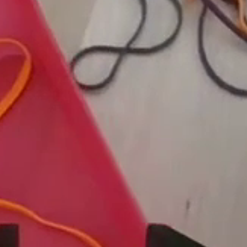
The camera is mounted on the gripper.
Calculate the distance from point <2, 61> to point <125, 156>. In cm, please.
8.2 cm.

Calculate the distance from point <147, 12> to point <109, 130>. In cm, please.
6.9 cm.

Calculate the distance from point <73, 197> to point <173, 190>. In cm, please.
4.7 cm.

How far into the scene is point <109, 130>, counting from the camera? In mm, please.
249 mm.

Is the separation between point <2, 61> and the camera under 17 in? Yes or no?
Yes.

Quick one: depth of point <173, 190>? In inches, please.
9.4 in.

